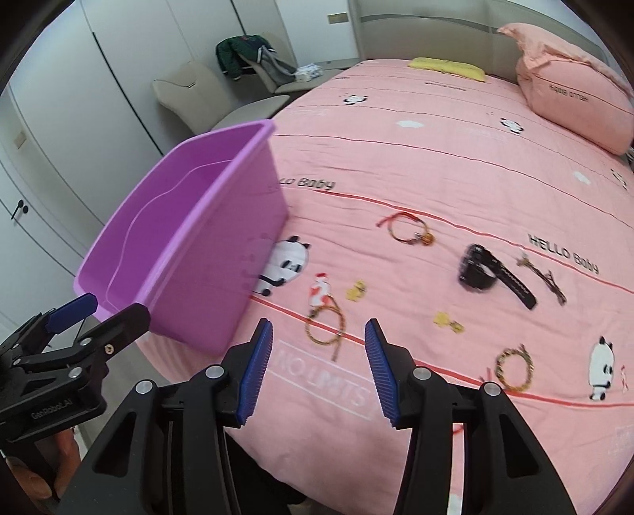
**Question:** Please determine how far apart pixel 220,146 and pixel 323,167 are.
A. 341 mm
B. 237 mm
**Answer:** B

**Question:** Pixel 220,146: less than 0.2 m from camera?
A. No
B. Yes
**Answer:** A

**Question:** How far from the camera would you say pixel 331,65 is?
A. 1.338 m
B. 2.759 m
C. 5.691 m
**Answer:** A

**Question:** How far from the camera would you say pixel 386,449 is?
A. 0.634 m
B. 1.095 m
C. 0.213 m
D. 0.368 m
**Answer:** C

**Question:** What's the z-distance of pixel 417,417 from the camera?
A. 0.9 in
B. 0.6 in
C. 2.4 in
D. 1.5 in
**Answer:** C

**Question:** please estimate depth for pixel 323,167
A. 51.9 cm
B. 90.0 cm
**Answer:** A

